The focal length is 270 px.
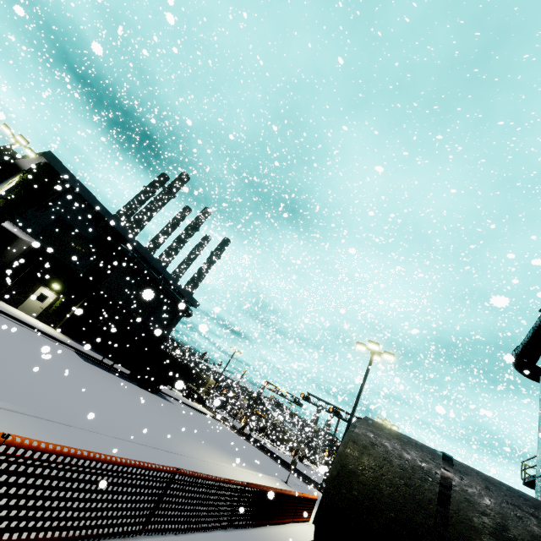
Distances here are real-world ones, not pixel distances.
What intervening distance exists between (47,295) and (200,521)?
24946 mm

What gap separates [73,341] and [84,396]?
48.9 ft

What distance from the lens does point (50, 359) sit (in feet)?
47.1

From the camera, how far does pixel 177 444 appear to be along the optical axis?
44.7 feet

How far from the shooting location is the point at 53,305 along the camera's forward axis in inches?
936

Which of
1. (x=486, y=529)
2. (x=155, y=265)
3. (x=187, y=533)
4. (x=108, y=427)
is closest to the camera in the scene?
(x=486, y=529)

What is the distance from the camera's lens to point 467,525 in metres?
2.98

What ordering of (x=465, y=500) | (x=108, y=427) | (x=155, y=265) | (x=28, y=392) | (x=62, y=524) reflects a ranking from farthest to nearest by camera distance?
(x=155, y=265) > (x=108, y=427) > (x=28, y=392) > (x=62, y=524) > (x=465, y=500)

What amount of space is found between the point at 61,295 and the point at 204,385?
28.6 meters

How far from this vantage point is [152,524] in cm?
509

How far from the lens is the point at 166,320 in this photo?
33.8m

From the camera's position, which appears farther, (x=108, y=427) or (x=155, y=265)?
(x=155, y=265)

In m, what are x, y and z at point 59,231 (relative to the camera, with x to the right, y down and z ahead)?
(-18.20, -3.39, 23.34)

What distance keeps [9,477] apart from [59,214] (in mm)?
25852

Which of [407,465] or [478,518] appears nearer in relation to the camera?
[478,518]

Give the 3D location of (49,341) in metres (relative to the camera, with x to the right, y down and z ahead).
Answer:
(-15.71, 5.01, 19.22)

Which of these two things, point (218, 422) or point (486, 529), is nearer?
point (486, 529)

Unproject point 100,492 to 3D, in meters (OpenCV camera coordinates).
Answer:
(-2.59, 3.37, 4.11)

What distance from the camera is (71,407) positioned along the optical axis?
973 cm

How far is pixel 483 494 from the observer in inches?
128

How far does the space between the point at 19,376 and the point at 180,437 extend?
9110mm

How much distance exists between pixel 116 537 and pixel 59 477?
72.4 inches

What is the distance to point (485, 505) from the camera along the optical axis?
3.12 meters
